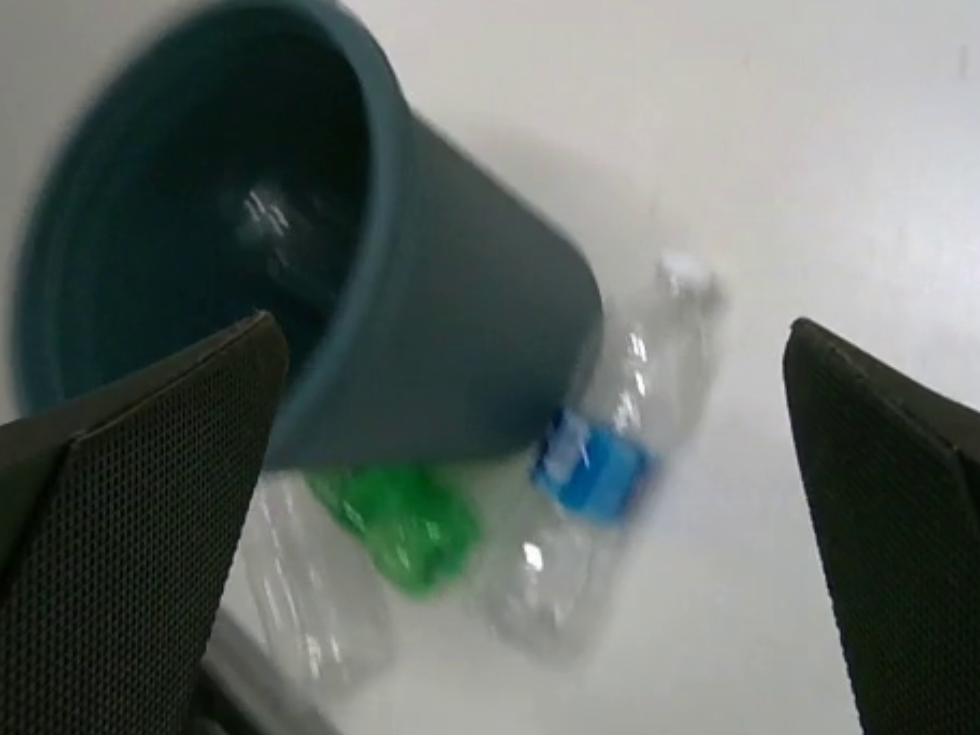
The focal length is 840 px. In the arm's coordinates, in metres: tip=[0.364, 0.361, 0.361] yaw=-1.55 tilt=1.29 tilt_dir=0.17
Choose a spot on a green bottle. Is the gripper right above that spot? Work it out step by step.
Green bottle: pixel (418, 529)
Spot straight below the gripper: (864, 488)
Gap right in the picture ≈ -0.244 m
Gap up in the picture ≈ -0.018 m
Picture right, in the arm's axes = (cos(yaw), sin(yaw)) = (cos(-1.55), sin(-1.55)) = (0.021, -1.000)
Picture up, in the arm's axes = (-sin(yaw), cos(yaw)) = (1.000, 0.021)
Move = gap right × picture right + gap up × picture up = -0.244 × (0.021, -1.000) + (-0.018) × (1.000, 0.021) = (-0.023, 0.244) m
Target = tip + move = (0.364, 0.361) + (-0.023, 0.244) = (0.341, 0.605) m
Length of the move = √((-0.023)² + 0.244²) = 0.245 m
Lined up (within 0.02 m)? 0.245 ≥ 0.02, so no
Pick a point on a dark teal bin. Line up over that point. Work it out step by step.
Dark teal bin: pixel (254, 166)
Spot straight below the gripper: (864, 488)
Gap right in the picture ≈ -0.274 m
Gap up in the picture ≈ 0.168 m
Picture right, in the arm's axes = (cos(yaw), sin(yaw)) = (cos(-1.55), sin(-1.55)) = (0.021, -1.000)
Picture up, in the arm's axes = (-sin(yaw), cos(yaw)) = (1.000, 0.021)
Move = gap right × picture right + gap up × picture up = -0.274 × (0.021, -1.000) + 0.168 × (1.000, 0.021) = (0.162, 0.278) m
Target = tip + move = (0.364, 0.361) + (0.162, 0.278) = (0.526, 0.639) m
Length of the move = √(0.162² + 0.278²) = 0.322 m
Lined up before moving (within 0.02 m)? 0.322 ≥ 0.02, so no
